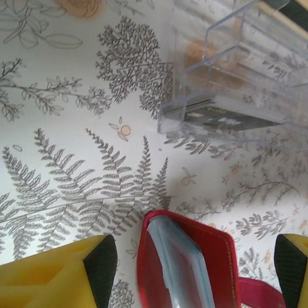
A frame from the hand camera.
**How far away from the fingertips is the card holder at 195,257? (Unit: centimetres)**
Approximately 7.4 centimetres.

